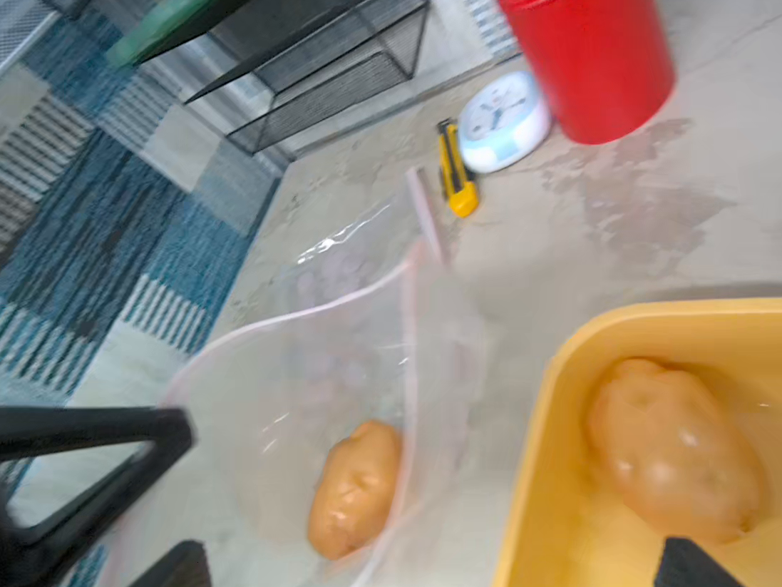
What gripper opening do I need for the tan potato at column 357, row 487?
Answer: 5.3 centimeters
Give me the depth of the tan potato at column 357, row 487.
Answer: 32.8 centimeters
